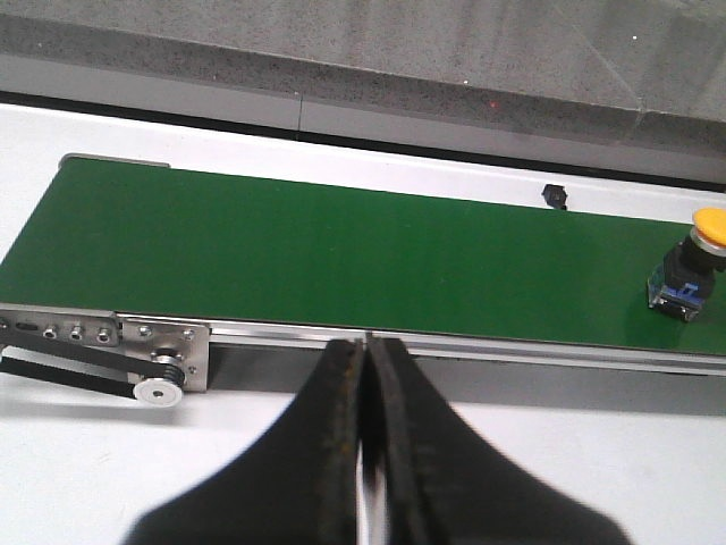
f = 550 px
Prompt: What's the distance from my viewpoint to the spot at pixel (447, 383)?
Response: 41.7 centimetres

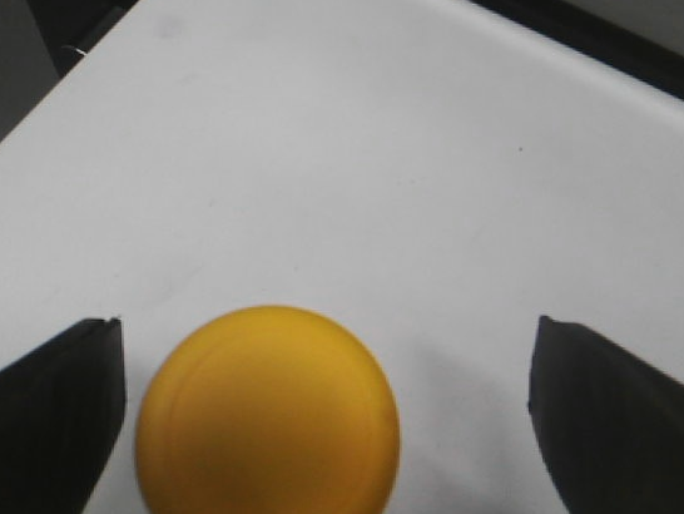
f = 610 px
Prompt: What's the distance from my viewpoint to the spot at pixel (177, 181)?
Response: 18.7 centimetres

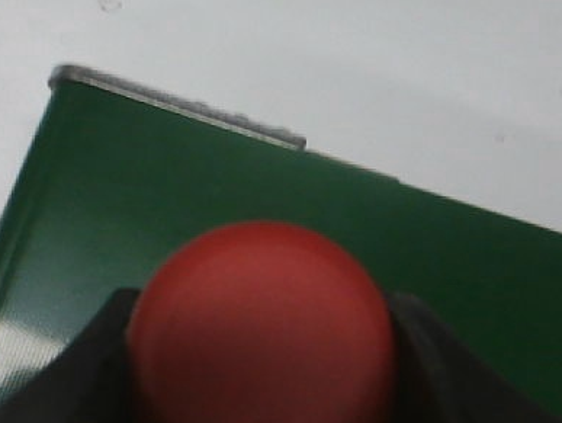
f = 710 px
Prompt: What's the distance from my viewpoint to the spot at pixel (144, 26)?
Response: 29.5 centimetres

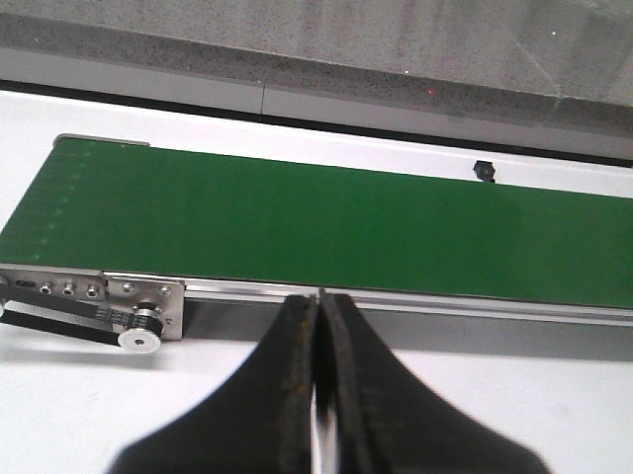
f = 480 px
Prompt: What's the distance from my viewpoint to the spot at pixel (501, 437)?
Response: 6.3 centimetres

